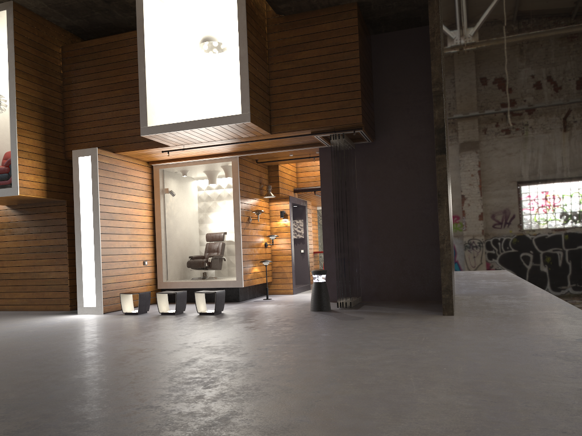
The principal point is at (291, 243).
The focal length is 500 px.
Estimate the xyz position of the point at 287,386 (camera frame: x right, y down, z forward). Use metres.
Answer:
(-0.02, 1.08, 3.80)

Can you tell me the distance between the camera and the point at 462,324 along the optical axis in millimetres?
6395

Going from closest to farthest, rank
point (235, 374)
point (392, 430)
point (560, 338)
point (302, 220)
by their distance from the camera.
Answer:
point (392, 430) < point (235, 374) < point (560, 338) < point (302, 220)

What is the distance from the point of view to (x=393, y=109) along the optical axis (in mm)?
9466

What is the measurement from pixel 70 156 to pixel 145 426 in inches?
330

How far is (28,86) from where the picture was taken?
9341 millimetres

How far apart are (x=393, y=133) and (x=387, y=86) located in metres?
0.91

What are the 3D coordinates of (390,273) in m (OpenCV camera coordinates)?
(1.87, 0.58, 9.48)

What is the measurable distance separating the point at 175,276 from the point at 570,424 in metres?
9.51

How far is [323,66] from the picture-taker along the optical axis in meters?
8.44

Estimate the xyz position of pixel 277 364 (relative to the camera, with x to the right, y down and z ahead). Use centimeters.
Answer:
(-12, 110, 456)

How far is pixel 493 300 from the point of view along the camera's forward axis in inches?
354

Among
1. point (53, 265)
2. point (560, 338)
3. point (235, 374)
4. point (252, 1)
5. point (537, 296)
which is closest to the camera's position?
point (235, 374)

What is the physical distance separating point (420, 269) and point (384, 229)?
1.00 meters

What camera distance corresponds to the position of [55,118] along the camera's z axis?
995 cm

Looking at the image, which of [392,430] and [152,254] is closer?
[392,430]

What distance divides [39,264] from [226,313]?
4484mm

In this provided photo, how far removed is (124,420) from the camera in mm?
3145

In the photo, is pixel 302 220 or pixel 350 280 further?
pixel 302 220

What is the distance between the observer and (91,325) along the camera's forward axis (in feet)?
25.4

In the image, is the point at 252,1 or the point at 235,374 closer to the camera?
the point at 235,374

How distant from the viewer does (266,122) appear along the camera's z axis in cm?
858

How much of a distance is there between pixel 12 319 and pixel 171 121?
14.9 feet
